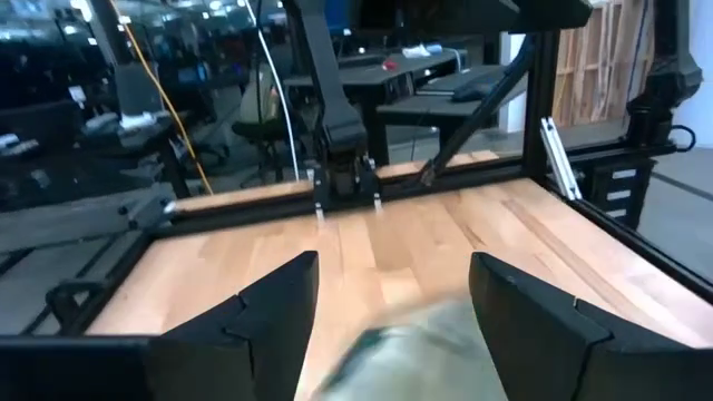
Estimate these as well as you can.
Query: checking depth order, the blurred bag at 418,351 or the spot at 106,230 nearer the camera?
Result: The blurred bag at 418,351
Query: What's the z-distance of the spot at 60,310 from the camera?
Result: 0.50 m
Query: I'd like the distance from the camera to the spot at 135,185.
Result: 2.97 m
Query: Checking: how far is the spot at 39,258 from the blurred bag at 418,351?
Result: 3.15 m
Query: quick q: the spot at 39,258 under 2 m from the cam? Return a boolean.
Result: False
